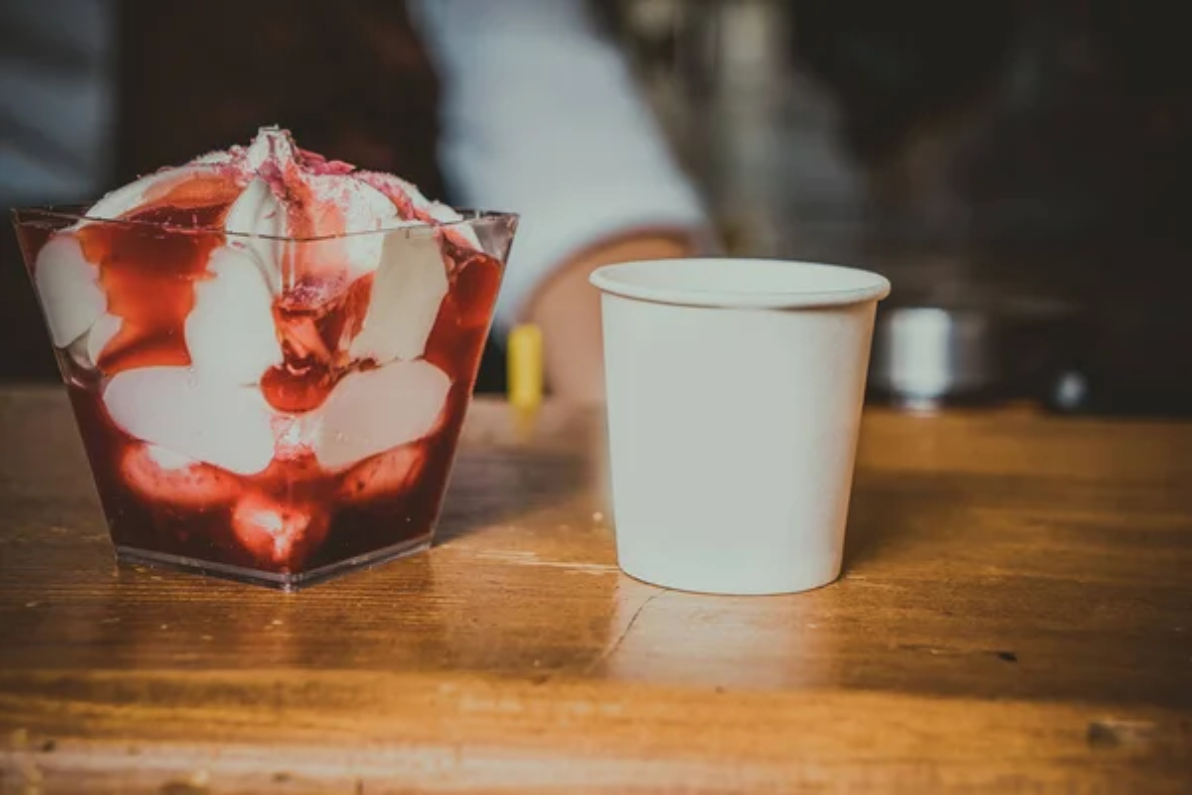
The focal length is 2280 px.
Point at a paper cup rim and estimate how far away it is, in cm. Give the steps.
Pixel: (740, 281)
Endpoints: (589, 277), (887, 285)
Apparent span = sqrt((887 - 589)^2 + (285 - 277)^2) = 298 px
Real span: about 6.0 cm
Depth = focal length * real span / apparent span = 2280 * 6.0 / 298 = 45.9 cm
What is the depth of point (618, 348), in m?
0.425
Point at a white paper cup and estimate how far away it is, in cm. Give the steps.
Pixel: (736, 418)
Endpoints: (724, 593), (744, 259)
Apparent span = sqrt((744 - 724)^2 + (593 - 259)^2) = 335 px
Real span: about 6.1 cm
Depth = focal length * real span / apparent span = 2280 * 6.1 / 335 = 41.5 cm
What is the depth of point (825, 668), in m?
0.378
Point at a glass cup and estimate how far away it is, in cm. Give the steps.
Pixel: (265, 384)
Endpoints: (58, 360), (467, 400)
Apparent span = sqrt((467 - 58)^2 + (400 - 360)^2) = 411 px
Real span: about 7.6 cm
Depth = focal length * real span / apparent span = 2280 * 7.6 / 411 = 42.2 cm
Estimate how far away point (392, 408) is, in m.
0.428
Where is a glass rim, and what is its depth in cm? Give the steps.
Pixel: (175, 229)
Endpoints: (12, 221), (513, 221)
Apparent span = 513 - 12 = 501 px
Real span: about 9.4 cm
Depth = focal length * real span / apparent span = 2280 * 9.4 / 501 = 42.8 cm
